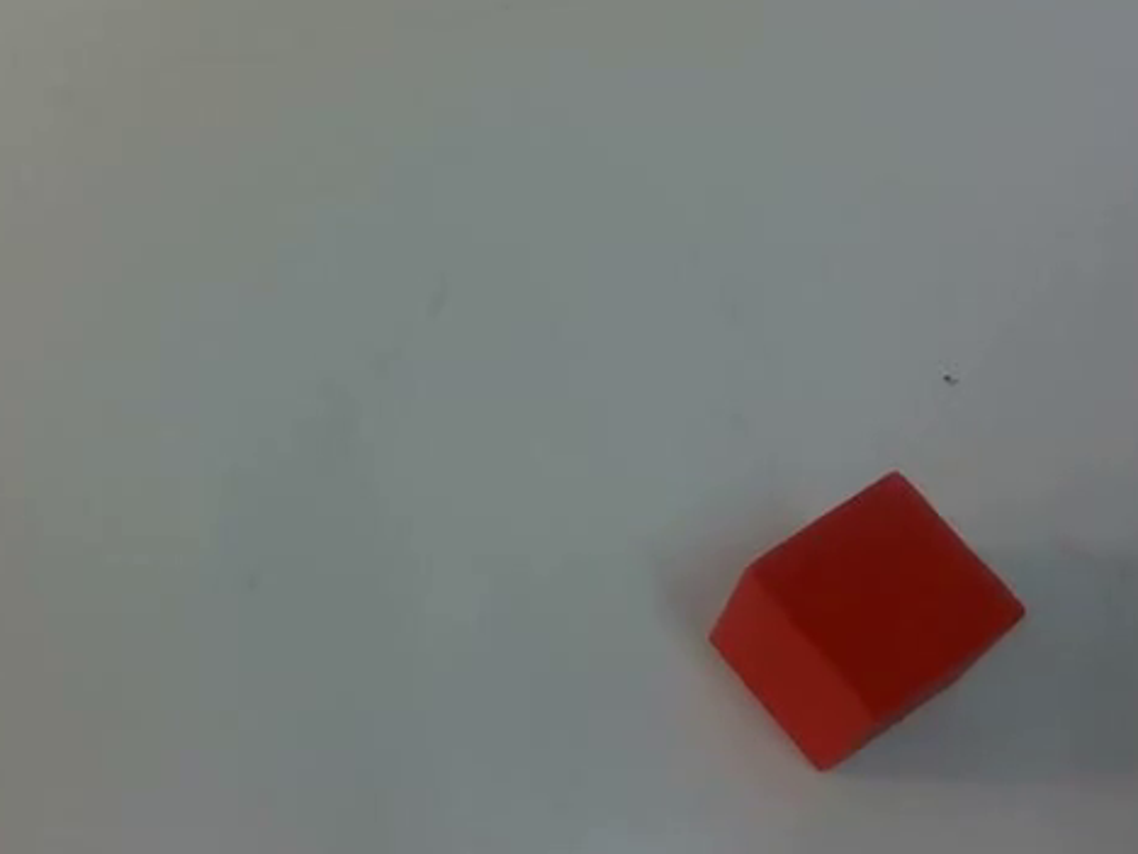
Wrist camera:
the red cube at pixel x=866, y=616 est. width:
65 millimeters
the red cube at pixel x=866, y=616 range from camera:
360 millimeters
